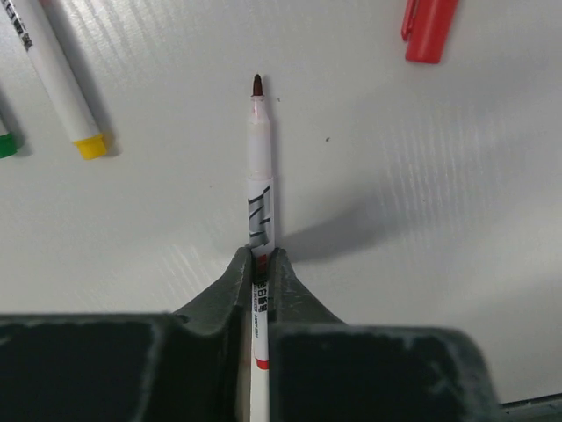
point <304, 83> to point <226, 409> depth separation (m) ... 0.052
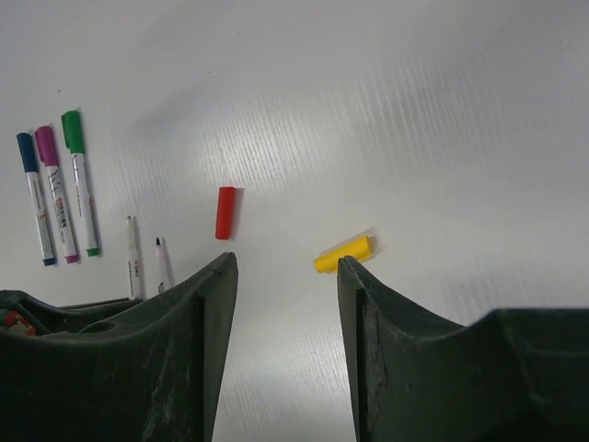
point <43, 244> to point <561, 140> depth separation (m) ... 0.178
